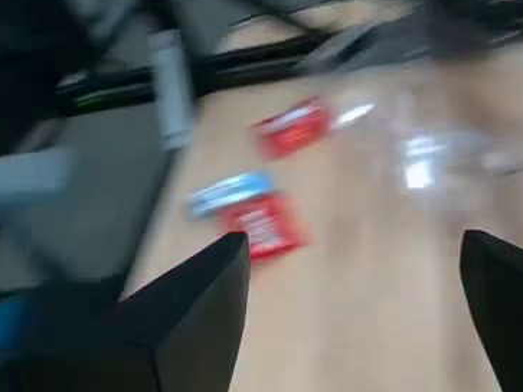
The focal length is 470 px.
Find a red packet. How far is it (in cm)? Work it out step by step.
Position in the image: (297, 127)
Edges: (262, 144), (328, 112)
Apparent span = sqrt((328 - 262)^2 + (144 - 112)^2) = 73 px
Physical span ≈ 9.1 cm
Depth = focal length * physical span / apparent span = 470 * 9.1 / 73 = 58.6 cm
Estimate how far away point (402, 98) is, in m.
0.569
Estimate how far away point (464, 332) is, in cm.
36.8
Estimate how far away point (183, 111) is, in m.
0.630
